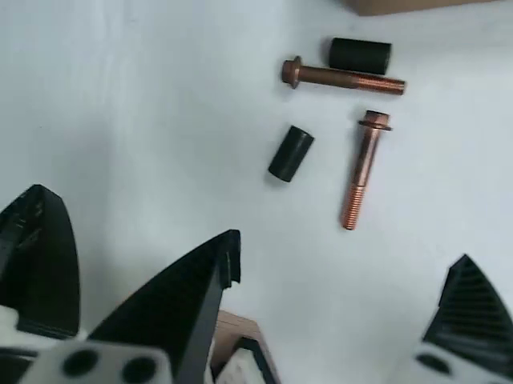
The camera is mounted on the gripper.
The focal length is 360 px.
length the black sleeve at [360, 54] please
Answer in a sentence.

I make the black sleeve at [360, 54] about 0.03 metres.

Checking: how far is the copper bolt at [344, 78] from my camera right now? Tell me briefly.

Close to 0.22 metres.

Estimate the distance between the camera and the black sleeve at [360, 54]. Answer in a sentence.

It's about 0.21 metres away.

